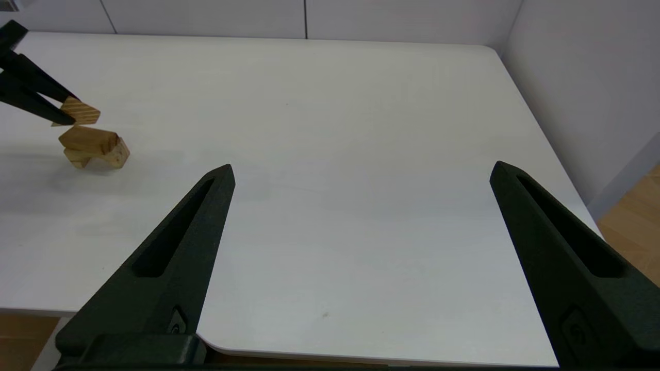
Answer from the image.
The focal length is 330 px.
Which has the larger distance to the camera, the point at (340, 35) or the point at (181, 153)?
the point at (340, 35)
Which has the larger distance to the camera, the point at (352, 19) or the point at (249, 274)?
the point at (352, 19)
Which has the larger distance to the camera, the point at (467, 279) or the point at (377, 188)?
the point at (377, 188)
